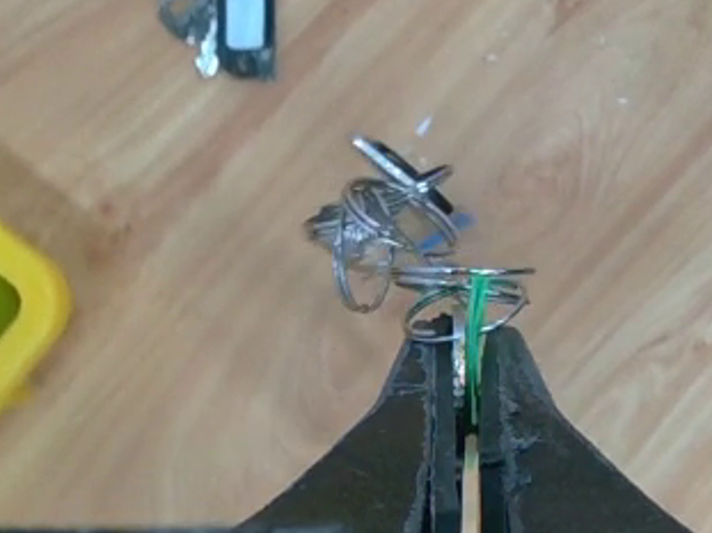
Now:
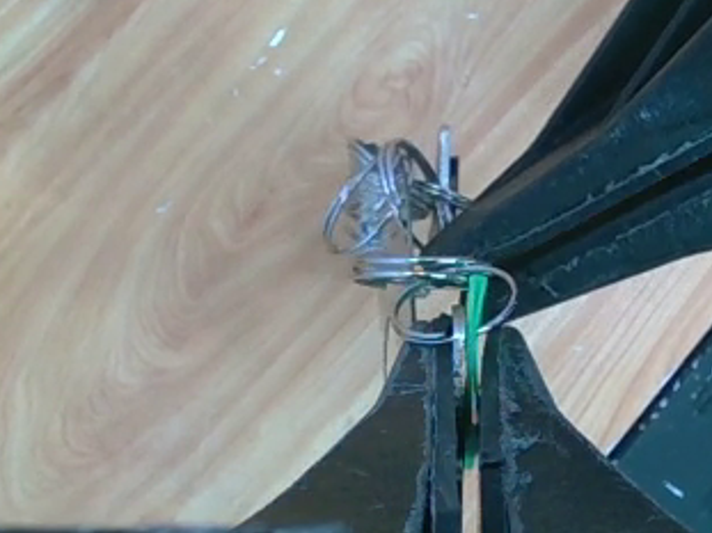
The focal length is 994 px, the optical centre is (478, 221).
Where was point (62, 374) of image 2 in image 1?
[209, 464]
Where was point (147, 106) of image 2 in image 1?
[295, 196]
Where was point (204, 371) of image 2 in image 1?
hidden
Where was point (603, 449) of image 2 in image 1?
out of view
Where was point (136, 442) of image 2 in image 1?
out of view
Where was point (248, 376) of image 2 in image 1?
hidden
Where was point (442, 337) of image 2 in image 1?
on the gripper
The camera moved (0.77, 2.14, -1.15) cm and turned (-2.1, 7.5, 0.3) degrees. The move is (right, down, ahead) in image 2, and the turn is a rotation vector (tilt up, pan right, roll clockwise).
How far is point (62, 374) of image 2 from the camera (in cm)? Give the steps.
Match in image 1: (209, 464)
Lens distortion: small
With the camera's turn undone = (209, 464) rotated by (2.1, -7.5, -0.3) degrees = (68, 438)
Shift in y = 438 - 374 = 64 px
Pixels from centre = 438 - 221 = 217 px
Depth = (focal length * move down - pixels from centre * move ahead) / shift = (994 * 2.14 - 217 * (-1.15)) / 64 = (2127.16 - (-249.55)) / 64 = 2376.71 / 64 = 37.1 cm
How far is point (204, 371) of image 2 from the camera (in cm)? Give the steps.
Match in image 1: hidden, so can't triangulate
Depth ≈ 37.8 cm
